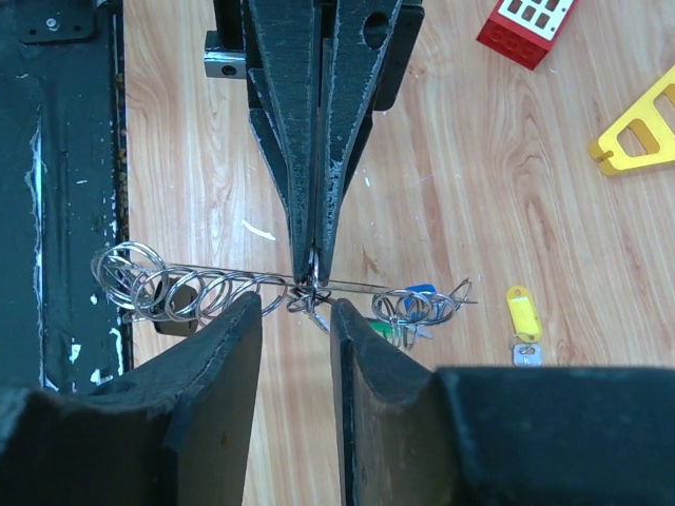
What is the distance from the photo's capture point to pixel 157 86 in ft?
1.34

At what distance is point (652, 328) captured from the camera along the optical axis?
0.41m

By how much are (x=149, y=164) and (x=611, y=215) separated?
1.380ft

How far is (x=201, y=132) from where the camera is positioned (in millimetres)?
403

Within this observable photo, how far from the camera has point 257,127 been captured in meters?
0.18

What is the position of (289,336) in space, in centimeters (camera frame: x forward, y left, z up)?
(37.5, 4.0, -6.9)

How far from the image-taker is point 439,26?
44.8 centimetres

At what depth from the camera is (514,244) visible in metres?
0.41

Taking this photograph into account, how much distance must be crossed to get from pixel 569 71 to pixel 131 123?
421 millimetres

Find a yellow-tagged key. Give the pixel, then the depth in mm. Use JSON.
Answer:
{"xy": [522, 314], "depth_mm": 394}

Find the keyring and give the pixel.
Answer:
(218,286)

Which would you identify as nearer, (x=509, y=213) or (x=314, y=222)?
(x=314, y=222)

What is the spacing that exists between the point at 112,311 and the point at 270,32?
12.39 inches

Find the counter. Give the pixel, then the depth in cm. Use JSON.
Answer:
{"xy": [503, 200], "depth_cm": 41.7}

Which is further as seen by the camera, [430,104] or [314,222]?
[430,104]

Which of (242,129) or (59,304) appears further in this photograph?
(242,129)

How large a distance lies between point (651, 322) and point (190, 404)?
45.3 cm

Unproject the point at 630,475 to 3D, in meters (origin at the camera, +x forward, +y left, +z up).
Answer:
(0.031, -0.020, -0.015)

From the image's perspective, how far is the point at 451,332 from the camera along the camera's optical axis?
0.39 meters

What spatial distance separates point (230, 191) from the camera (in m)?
0.40
